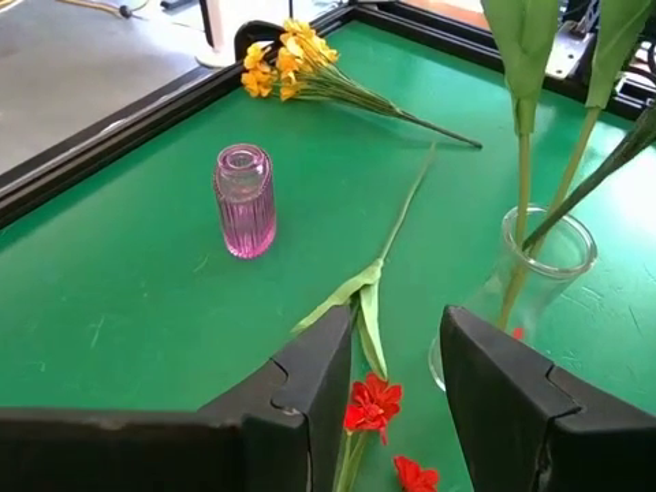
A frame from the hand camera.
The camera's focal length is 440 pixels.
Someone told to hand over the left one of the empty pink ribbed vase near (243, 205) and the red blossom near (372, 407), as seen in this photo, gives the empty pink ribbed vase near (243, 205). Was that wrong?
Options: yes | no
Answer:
no
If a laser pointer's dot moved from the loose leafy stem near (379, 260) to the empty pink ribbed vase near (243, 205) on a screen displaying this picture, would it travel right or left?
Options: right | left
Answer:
left
